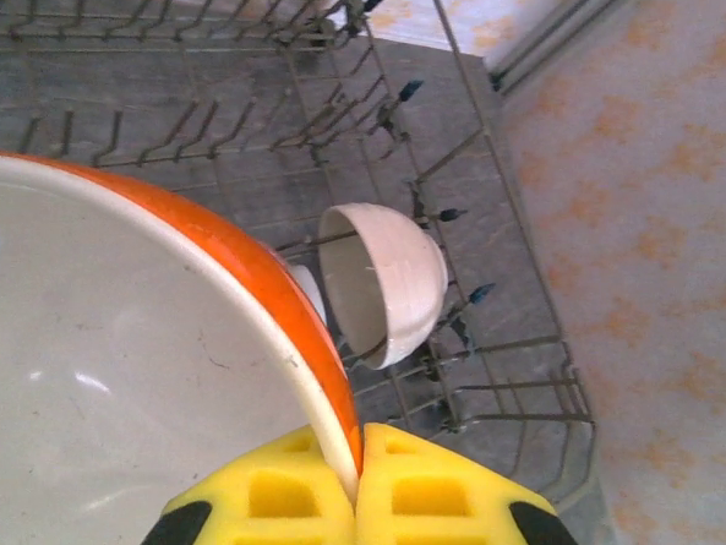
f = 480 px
### How far are the surface at column 315, row 187 and the surface at column 649, row 71 from each other, in millimeters? Leave out the unit.
360

### How far back is the surface at column 659, row 16 relative to the surface at column 160, row 352, as seen by the camera, in millimeters? Leave out the unit.
349

### depth of the surface at column 589, row 109 relative to the surface at column 713, row 298, how much more
Report lengths in millimeters. Leave out the unit.
97

